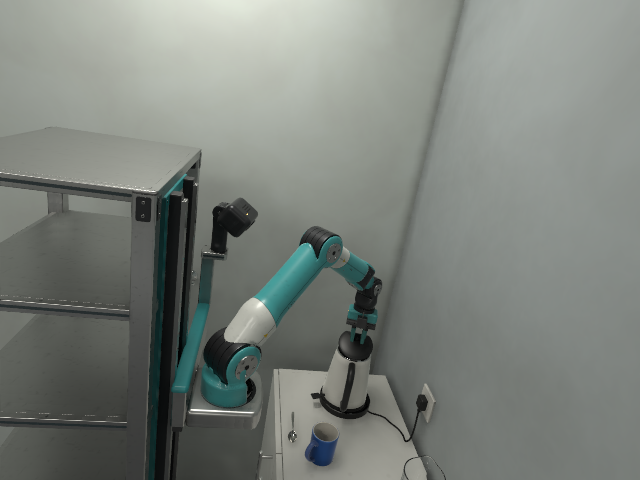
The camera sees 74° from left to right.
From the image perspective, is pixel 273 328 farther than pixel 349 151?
No

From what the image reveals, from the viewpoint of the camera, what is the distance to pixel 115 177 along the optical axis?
0.746 m

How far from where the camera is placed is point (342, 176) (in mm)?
1567

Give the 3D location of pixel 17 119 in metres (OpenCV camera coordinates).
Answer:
(-0.986, -0.393, 1.374)

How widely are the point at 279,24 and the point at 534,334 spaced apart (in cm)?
117.5

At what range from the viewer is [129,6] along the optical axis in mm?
1303

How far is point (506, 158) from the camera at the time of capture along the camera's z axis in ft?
3.498

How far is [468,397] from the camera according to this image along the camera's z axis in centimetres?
110.9

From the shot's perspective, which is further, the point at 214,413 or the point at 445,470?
the point at 445,470

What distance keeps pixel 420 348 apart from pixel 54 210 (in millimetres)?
1197

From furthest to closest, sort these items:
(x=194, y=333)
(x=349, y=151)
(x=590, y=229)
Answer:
1. (x=349, y=151)
2. (x=194, y=333)
3. (x=590, y=229)

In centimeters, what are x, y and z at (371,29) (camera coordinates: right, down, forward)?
(17.2, -70.2, 140.7)

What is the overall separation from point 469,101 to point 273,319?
2.906ft

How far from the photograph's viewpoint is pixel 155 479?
3.341 ft

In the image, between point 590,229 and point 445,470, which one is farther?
point 445,470

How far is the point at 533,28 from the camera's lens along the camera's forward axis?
3.342 ft

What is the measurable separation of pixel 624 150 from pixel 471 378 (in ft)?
2.147

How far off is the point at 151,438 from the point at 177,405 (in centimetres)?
10.0

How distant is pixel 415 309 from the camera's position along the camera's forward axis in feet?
4.953

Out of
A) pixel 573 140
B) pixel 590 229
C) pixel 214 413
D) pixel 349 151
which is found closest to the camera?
pixel 590 229

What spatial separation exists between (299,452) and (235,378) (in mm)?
449

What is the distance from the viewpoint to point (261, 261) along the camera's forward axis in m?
1.645

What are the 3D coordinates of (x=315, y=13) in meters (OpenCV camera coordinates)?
(-0.015, -0.736, 1.371)
